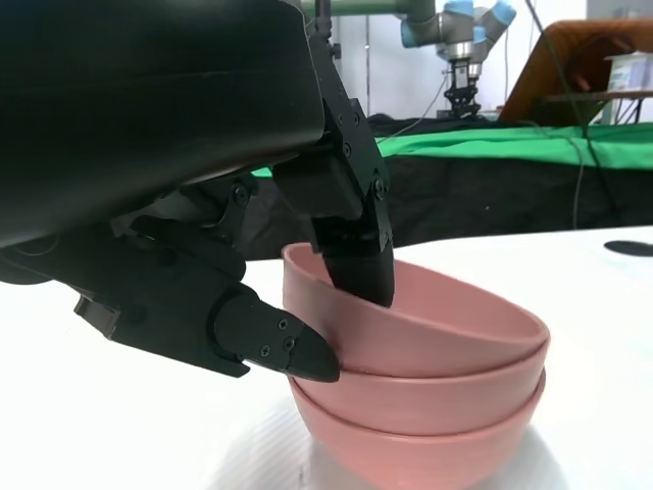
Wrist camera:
Comparing the spot at column 143, row 342 with the spot at column 345, row 195, the object at greater depth is the spot at column 345, row 195.
The camera sees the spot at column 324, row 420 at a depth of 16cm.
The estimated distance from the spot at column 345, row 195 to the spot at column 324, row 420 is 9cm.
The direct distance between the spot at column 135, row 132 and the spot at column 143, row 342 works out to 5cm.
